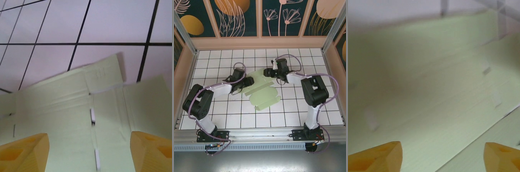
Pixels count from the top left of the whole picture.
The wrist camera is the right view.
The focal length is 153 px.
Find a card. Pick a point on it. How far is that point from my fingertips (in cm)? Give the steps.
Where the fingertips would meet: pixel (443, 149), depth ~ 9.4 cm
Card: pixel (433, 96), depth ~ 15.5 cm
Ahead = object depth - fingertip depth = 15.5 - 9.4 = 6.1 cm
Right of the fingertips ~ -0.9 cm
Down from the fingertips ~ -3.1 cm
Total distance = sqrt(ahead**2 + right**2 + down**2) = sqrt(6.1**2 + (-0.9)**2 + (-3.1)**2) = 6.9 cm
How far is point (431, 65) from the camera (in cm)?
15.7
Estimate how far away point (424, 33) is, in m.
0.157
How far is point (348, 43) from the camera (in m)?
0.121
